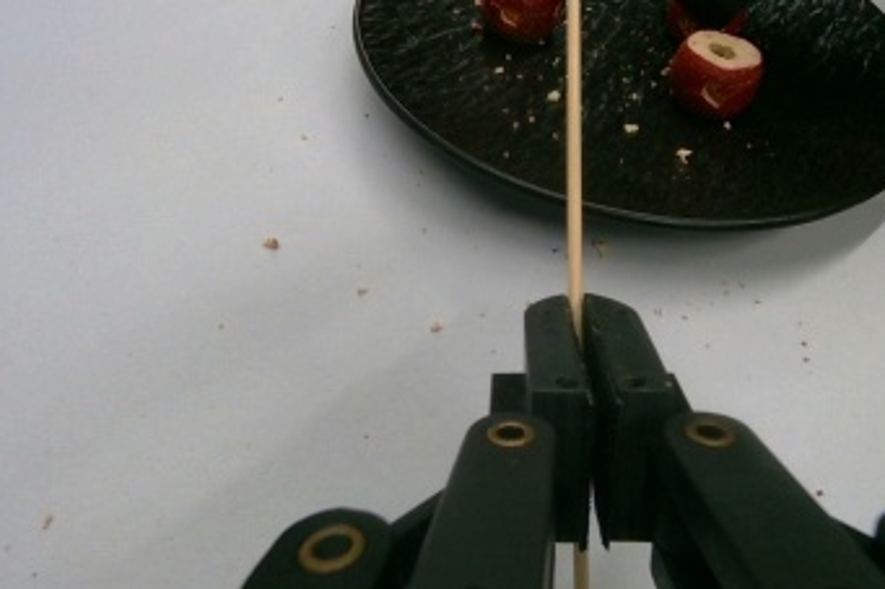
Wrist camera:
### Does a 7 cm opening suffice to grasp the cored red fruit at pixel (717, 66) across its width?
Yes

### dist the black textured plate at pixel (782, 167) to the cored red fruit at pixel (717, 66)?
Around 4.0 cm

